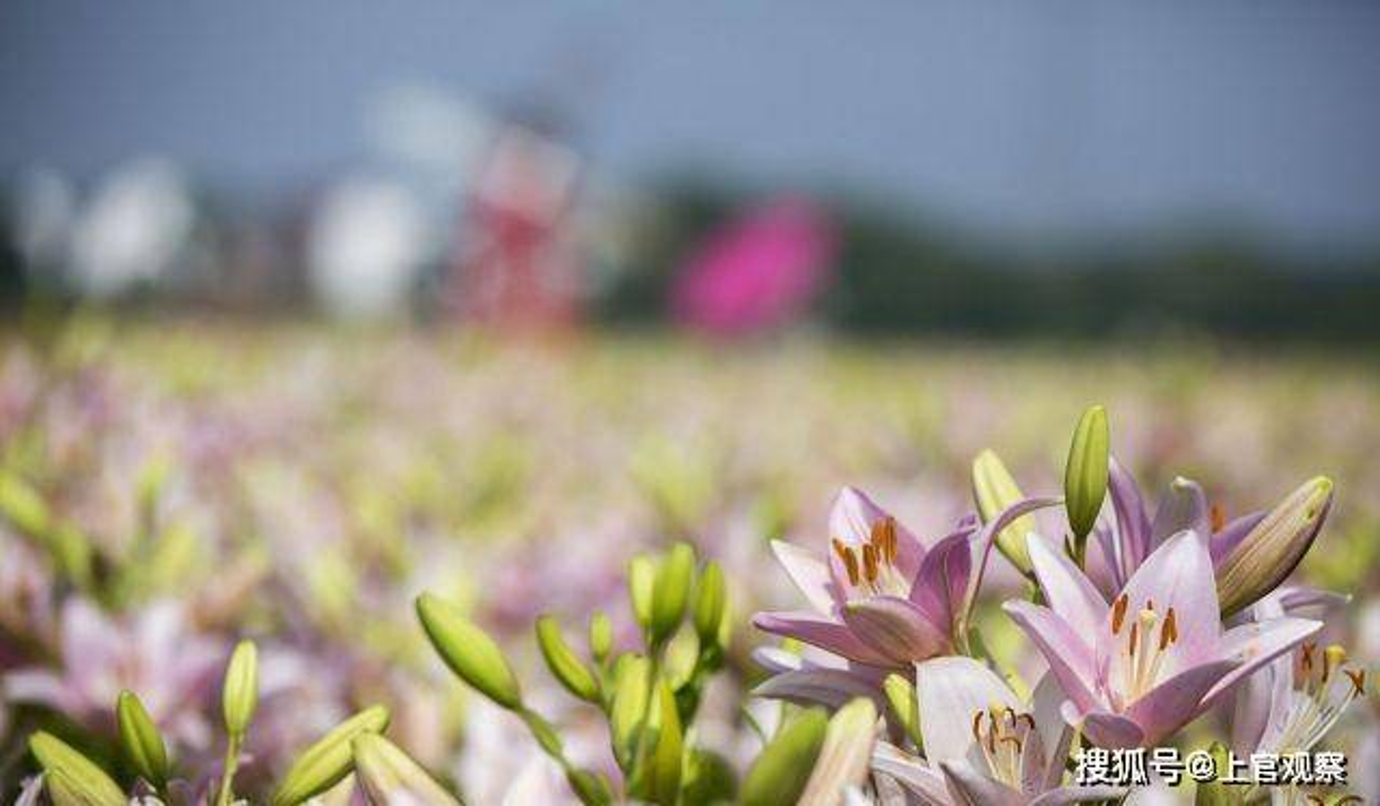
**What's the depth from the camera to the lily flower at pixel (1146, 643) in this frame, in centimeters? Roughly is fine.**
93 cm

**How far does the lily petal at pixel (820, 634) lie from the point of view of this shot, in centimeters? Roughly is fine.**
93 cm

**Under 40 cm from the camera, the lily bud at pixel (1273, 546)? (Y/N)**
N

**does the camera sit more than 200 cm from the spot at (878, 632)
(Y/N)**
N

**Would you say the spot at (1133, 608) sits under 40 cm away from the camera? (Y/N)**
N

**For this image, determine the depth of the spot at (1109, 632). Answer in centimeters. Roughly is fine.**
93 cm

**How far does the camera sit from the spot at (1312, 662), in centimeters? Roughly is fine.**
101 cm

